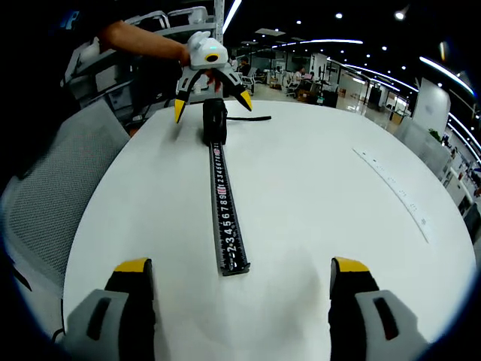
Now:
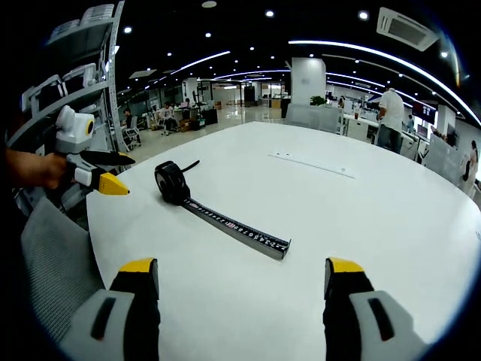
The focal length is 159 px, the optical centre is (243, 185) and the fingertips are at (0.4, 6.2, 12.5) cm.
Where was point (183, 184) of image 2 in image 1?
[222, 125]
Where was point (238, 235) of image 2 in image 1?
[215, 206]
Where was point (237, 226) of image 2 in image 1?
[226, 195]
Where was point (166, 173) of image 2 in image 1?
[212, 106]
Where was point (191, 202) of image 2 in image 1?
[218, 148]
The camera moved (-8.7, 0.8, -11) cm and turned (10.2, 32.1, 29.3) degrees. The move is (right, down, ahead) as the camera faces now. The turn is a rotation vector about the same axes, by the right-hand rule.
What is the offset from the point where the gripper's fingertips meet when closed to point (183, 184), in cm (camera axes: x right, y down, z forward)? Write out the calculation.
Same point in image 1: (222, 125)
Lens distortion: small
With the camera's turn undone = (222, 125) rotated by (-10.2, -32.1, -29.3) degrees = (89, 190)
Disparity in x = 89 - 183 = -94 px
Pixels from centre = 89 - 243 = -154 px
Depth = (focal length · move right - pixels from centre · move ahead) / disparity = (159 · (-8.7) - (-154) · (-11)) / (-94) = (-1383.3 - 1694) / (-94) = -3077.3 / (-94) = 32.7 cm
Right of the camera ≈ -12.8 cm
Down from the camera ≈ -0.2 cm
From the fingertips = (right, down, depth) - fingertips = (-12.8, -0.2, 32.7) - (0.4, 6.2, 12.5) = (-13.2, -6.4, 20.2) cm
Would the fingertips close on that exact spot? no
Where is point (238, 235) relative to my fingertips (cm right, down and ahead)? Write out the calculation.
Same point in image 1: (215, 206)
Lens distortion: small
With the camera's turn undone = (215, 206) rotated by (-10.2, -32.1, -29.3) degrees = (130, 289)
Disparity in x = 130 - 238 = -108 px
Pixels from centre = 130 - 243 = -113 px
Depth = (focal length · move right - pixels from centre · move ahead) / disparity = (159 · (-8.7) - (-113) · (-11)) / (-108) = (-1383.3 - 1243) / (-108) = -2626.3 / (-108) = 24.3 cm
Right of the camera ≈ -0.7 cm
Down from the camera ≈ 7.8 cm
From the fingertips = (right, down, depth) - fingertips = (-0.7, 7.8, 24.3) - (0.4, 6.2, 12.5) = (-1.1, 1.6, 11.8) cm
Would the fingertips close on that exact spot? no
